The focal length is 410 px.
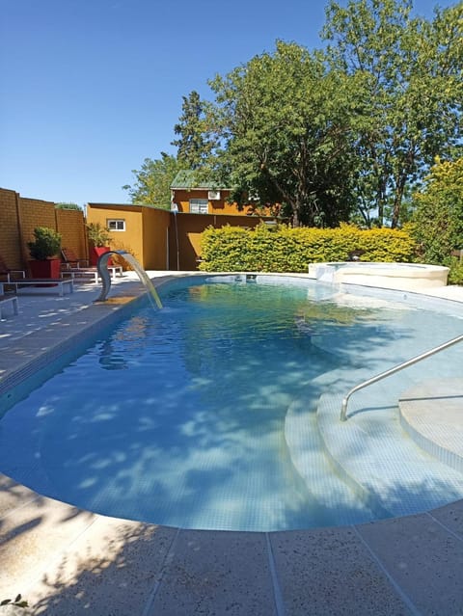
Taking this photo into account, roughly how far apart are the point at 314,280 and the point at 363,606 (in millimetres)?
15222

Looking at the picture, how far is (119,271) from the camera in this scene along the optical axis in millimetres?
17500

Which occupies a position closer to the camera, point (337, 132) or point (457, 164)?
point (457, 164)

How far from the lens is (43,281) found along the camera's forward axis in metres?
11.3

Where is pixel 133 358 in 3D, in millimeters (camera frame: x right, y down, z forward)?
(-1519, 778, 6367)

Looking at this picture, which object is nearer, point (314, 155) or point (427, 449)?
point (427, 449)

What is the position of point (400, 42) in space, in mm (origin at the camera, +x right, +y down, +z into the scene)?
(9016, -14128, 21859)

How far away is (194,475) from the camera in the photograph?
3305 millimetres

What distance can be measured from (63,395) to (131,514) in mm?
2480

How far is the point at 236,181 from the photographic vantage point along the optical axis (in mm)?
20984

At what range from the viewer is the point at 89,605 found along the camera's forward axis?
161 cm

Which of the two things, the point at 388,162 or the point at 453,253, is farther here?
the point at 388,162

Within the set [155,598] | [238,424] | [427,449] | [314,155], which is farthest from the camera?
[314,155]

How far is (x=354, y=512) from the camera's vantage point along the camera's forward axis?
275 cm

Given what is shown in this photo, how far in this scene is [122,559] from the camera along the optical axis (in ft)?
6.16

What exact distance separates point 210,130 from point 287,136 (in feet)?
13.3

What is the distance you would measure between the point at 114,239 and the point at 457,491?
1766 centimetres

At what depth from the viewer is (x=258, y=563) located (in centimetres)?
184

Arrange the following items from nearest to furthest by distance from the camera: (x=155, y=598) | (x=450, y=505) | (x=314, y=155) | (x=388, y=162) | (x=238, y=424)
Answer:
1. (x=155, y=598)
2. (x=450, y=505)
3. (x=238, y=424)
4. (x=314, y=155)
5. (x=388, y=162)

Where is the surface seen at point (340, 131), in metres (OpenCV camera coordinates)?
(5.21, -8.48, 19.72)

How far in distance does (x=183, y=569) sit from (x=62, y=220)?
1671cm

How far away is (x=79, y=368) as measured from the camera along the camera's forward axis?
589cm

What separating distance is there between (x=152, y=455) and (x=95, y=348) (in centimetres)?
372
